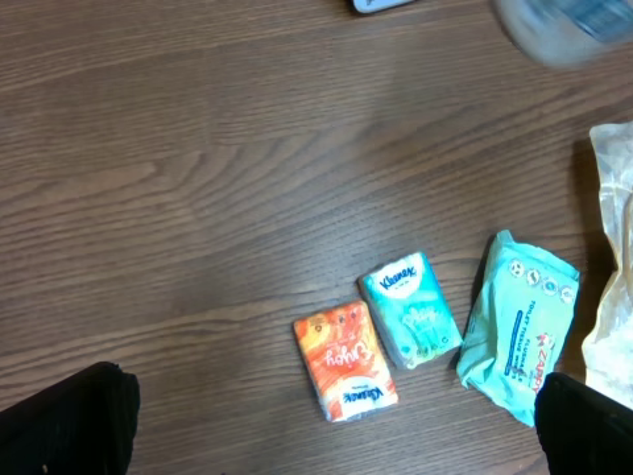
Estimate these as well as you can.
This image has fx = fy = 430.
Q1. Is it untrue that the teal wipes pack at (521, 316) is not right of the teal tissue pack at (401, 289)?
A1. Yes.

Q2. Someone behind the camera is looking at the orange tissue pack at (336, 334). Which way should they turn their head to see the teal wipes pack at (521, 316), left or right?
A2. Right.

